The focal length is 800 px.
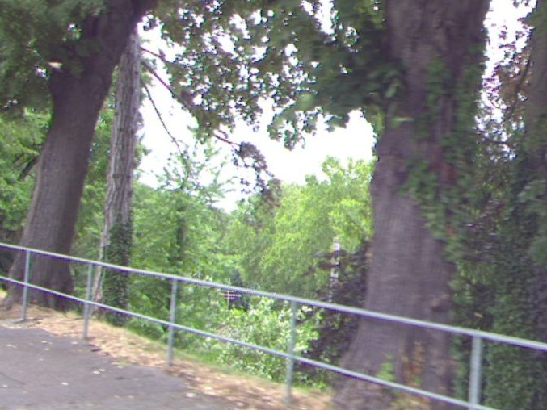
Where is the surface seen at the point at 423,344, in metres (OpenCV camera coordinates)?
(1.11, 0.99, 5.78)

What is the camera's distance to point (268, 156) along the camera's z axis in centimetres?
2111

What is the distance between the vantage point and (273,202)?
21607mm

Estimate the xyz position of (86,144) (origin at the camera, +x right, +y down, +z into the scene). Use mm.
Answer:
(-2650, -839, 12859)

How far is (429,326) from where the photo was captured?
527 cm

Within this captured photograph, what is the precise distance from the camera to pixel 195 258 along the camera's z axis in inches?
1357

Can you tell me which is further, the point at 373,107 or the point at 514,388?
the point at 514,388

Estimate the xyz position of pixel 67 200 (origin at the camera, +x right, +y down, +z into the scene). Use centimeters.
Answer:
(-289, -3, 1266)

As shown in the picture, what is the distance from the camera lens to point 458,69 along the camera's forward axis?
6.02m

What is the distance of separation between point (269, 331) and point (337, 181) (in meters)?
52.6

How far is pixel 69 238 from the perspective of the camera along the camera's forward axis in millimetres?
12693

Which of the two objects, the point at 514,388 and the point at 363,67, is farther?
the point at 514,388

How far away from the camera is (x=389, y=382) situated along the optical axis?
5671mm

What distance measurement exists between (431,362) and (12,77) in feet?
28.0

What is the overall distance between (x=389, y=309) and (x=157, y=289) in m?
29.4

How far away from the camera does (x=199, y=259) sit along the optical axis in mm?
34728

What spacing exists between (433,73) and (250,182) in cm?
1588

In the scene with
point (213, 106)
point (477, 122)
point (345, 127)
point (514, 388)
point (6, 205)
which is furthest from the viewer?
point (6, 205)

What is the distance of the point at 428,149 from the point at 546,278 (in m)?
4.49

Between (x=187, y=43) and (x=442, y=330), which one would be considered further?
(x=187, y=43)

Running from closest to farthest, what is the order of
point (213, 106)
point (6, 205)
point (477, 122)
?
point (477, 122)
point (213, 106)
point (6, 205)

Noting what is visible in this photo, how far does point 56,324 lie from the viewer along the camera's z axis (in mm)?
10885

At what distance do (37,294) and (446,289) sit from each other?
26.3 feet
